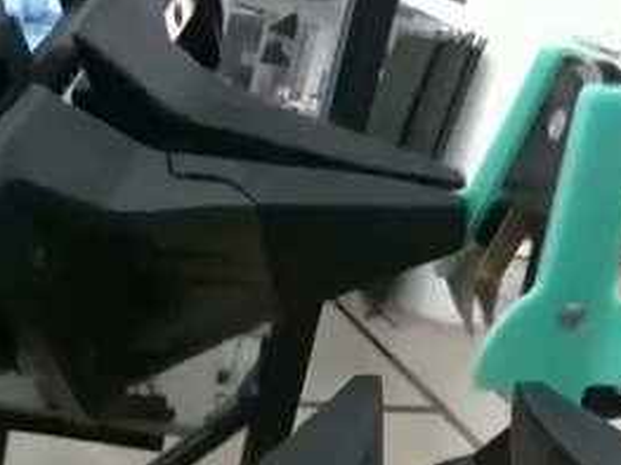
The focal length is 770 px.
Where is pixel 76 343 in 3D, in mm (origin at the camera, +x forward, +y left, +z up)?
(124, 37, -18)

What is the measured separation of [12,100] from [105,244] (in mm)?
38

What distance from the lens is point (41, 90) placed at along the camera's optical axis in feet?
0.414

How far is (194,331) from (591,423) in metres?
0.066

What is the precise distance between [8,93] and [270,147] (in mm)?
48

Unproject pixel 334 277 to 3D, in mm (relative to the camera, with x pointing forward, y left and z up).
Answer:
(122, -4, -7)

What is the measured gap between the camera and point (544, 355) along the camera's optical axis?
10.3 centimetres

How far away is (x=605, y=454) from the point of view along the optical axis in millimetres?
76

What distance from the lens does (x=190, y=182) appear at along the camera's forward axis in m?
0.119

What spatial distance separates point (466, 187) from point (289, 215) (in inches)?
1.14

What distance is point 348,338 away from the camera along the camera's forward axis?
399.8 centimetres

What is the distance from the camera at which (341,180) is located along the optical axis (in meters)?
0.120

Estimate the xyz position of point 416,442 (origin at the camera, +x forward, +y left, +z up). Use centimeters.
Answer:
(306.7, -43.9, -86.2)

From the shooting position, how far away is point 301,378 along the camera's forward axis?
2.520 feet

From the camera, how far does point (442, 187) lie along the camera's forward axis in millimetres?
121

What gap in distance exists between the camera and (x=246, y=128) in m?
0.129

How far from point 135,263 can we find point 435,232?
0.047 meters
